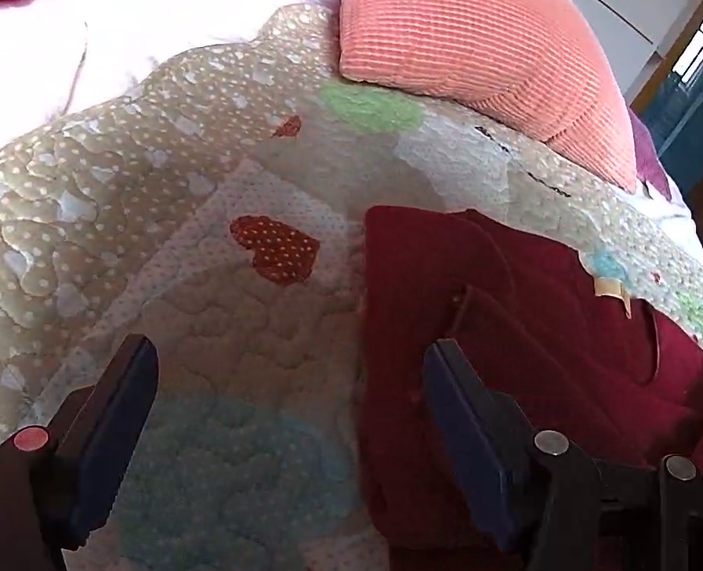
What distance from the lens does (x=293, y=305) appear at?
0.213m

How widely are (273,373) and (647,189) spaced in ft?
2.297

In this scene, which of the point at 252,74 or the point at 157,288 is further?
the point at 252,74

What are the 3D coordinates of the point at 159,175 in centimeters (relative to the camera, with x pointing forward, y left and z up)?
(22.0, 9.4, 5.3)

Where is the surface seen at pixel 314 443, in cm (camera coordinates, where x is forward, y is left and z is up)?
(17.6, 1.3, -6.0)

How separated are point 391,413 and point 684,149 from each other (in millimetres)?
3351

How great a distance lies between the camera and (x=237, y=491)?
0.151 metres

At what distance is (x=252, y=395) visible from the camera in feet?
0.580

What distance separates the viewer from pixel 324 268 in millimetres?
237

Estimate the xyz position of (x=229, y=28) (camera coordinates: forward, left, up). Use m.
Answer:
(0.357, 0.099, 0.216)

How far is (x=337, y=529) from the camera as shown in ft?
0.518

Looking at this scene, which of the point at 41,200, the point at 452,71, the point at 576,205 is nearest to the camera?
the point at 41,200

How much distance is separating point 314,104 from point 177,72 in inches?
4.04

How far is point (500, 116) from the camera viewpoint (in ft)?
1.496

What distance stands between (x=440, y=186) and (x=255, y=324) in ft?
0.644

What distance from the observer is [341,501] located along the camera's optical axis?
0.545 ft

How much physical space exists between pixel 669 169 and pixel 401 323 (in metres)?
3.325

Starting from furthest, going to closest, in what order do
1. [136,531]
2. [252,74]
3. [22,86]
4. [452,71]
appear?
1. [452,71]
2. [252,74]
3. [22,86]
4. [136,531]

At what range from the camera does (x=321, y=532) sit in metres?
0.155

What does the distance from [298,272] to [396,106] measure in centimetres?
20.8

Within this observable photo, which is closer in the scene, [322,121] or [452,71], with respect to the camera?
[322,121]

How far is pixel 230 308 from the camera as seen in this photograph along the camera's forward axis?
0.643 feet

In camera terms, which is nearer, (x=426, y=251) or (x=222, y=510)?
(x=222, y=510)
